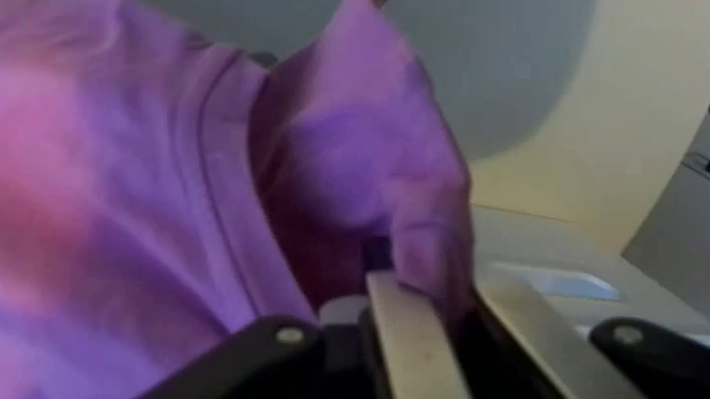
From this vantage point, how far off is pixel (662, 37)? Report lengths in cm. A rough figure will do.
53 cm
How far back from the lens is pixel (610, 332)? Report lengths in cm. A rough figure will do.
13 cm
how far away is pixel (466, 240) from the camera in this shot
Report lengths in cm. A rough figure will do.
14 cm
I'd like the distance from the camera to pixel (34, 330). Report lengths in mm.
139 mm
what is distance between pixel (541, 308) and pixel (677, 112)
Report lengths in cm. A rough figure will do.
50 cm
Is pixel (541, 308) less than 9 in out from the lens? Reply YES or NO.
YES
